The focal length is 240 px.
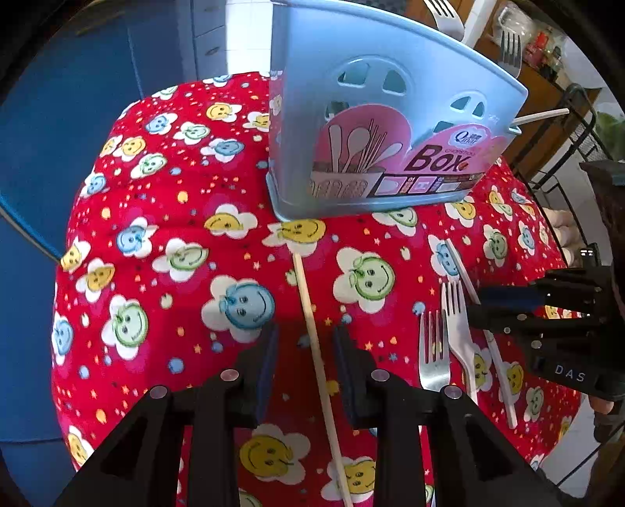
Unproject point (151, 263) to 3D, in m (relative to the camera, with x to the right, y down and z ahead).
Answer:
(-0.101, -0.002, 0.134)

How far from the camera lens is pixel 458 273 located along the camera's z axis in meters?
0.158

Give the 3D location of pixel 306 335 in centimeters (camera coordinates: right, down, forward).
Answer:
(-0.1, 3.7, 12.9)

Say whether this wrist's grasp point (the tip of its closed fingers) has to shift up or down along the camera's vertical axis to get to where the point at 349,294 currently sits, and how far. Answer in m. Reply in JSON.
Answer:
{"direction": "up", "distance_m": 0.019}

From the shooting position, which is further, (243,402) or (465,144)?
(465,144)

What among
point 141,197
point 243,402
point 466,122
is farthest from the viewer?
point 141,197

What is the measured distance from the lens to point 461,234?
0.560 ft

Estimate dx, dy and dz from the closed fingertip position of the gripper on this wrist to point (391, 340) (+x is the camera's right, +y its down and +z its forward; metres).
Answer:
(0.051, 0.009, 0.004)

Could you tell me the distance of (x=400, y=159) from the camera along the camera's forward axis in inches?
4.67

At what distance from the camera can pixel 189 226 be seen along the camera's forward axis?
0.156 m

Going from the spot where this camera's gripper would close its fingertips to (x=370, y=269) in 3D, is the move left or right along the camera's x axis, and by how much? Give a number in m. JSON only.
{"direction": "right", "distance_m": 0.037}

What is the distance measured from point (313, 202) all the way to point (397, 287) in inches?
2.92

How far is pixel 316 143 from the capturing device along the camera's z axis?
105mm

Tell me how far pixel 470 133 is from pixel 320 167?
9.2cm

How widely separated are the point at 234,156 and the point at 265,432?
20.5 cm

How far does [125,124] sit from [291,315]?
30.9 centimetres

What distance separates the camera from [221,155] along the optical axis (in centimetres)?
18.2

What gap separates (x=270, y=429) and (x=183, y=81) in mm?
994

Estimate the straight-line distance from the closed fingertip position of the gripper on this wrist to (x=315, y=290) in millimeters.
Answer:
23

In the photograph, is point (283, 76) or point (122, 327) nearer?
point (283, 76)

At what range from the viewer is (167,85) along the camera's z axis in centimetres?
50.8

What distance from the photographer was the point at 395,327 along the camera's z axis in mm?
136

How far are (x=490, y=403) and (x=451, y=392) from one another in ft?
0.406

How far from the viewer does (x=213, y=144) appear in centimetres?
19.1

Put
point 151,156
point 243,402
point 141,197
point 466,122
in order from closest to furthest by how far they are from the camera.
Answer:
1. point 243,402
2. point 466,122
3. point 141,197
4. point 151,156

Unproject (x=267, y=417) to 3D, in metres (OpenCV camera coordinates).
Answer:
(-0.021, 0.080, 0.109)
